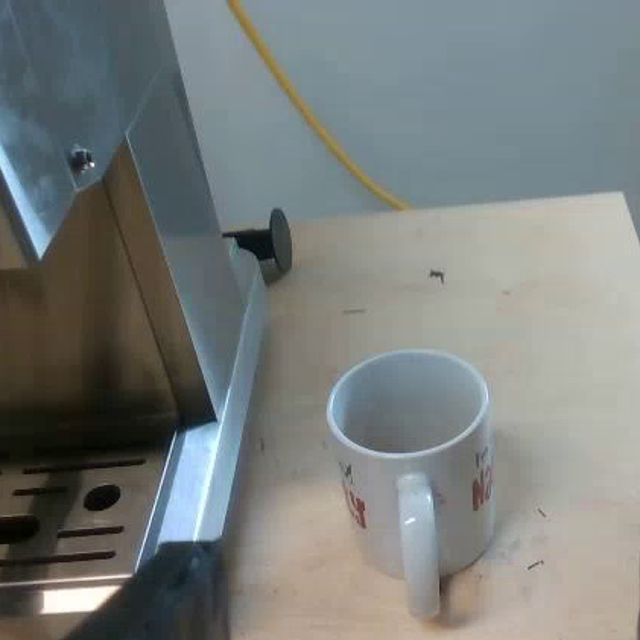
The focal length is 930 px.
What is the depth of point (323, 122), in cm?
124.3
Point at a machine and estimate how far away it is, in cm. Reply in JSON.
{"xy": [79, 230], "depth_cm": 45.2}
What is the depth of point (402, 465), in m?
0.43
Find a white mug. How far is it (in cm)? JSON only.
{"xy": [412, 456], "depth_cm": 43.0}
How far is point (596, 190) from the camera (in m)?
1.32
